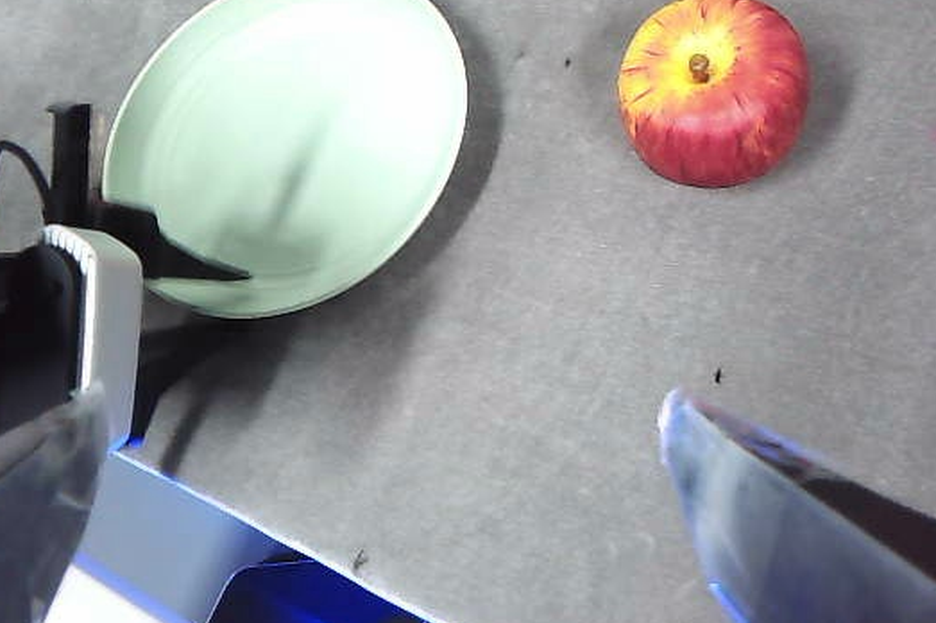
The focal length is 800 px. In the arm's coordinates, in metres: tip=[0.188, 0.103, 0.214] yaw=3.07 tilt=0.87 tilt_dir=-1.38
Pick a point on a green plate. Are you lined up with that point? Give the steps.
Green plate: at (324, 102)
Where the gripper would land, going straight down: (544, 557)
Error right in the picture ~ -0.099 m
Error up in the picture ~ 0.231 m
Picture right, in the arm's axes = (cos(yaw), sin(yaw)) = (cos(3.07), sin(3.07)) = (-0.997, 0.072)
Picture up, in the arm's axes = (-sin(yaw), cos(yaw)) = (-0.072, -0.997)
Move = error right * picture right + error up * picture up = -0.099 * (-0.997, 0.072) + 0.231 * (-0.072, -0.997) = (0.082, -0.237) m
New position = tip + move = (0.188, 0.103) + (0.082, -0.237) = (0.270, -0.134) m
Distance to move = sqrt(0.082**2 + (-0.237)**2) = 0.251 m
Lined up (within 0.02 m)? 0.251 >= 0.02, so no
